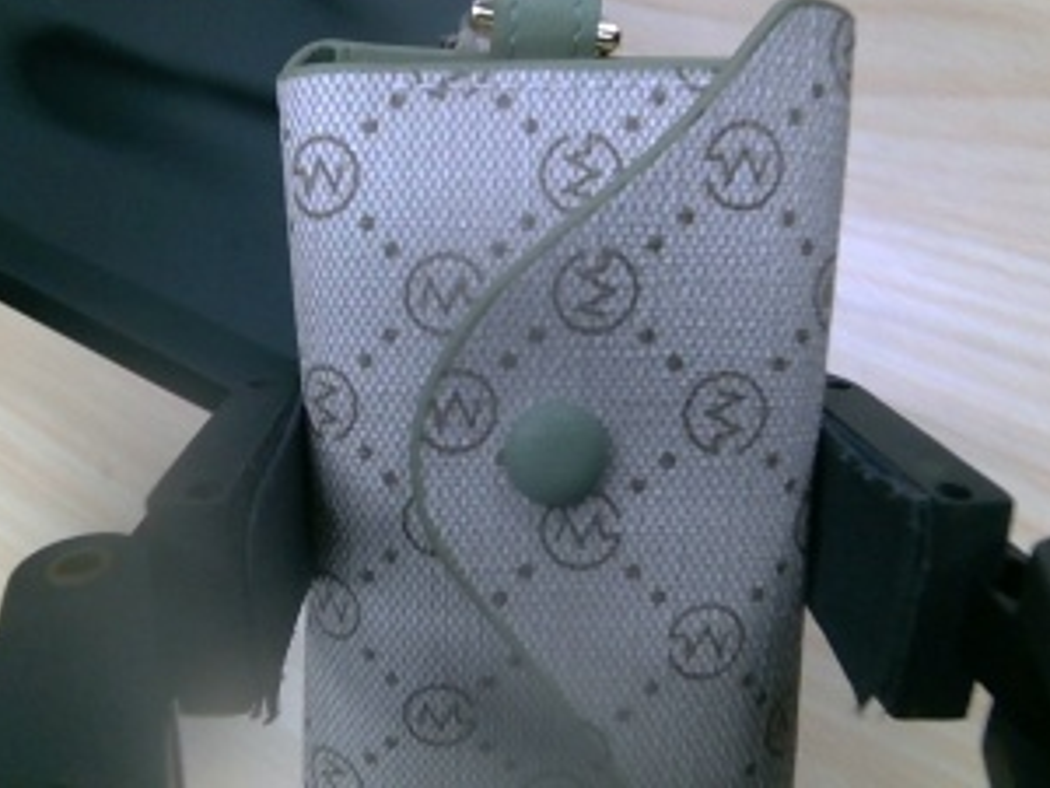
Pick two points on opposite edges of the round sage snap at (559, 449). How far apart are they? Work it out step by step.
Actual size ≈ 1.0 cm
Endpoints: (533, 502), (580, 408)
Apparent size = sqrt((580 - 533)^2 + (502 - 408)^2) = 105 px
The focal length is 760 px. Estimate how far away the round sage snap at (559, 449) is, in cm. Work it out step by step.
Depth = focal length * actual size / apparent size = 760 * 1.0 / 105 = 7.2 cm
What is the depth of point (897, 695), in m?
0.070
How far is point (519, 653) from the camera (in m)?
0.078
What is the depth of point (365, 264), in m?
0.073
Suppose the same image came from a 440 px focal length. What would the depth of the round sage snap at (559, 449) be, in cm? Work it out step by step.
Depth = focal length * actual size / apparent size = 440 * 1.0 / 105 = 4.2 cm
